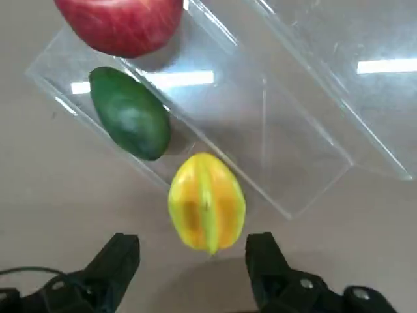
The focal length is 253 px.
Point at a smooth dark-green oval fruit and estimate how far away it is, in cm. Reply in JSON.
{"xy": [130, 114], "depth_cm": 21.4}
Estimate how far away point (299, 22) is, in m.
0.281
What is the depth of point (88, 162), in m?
0.304
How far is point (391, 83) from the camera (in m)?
0.302
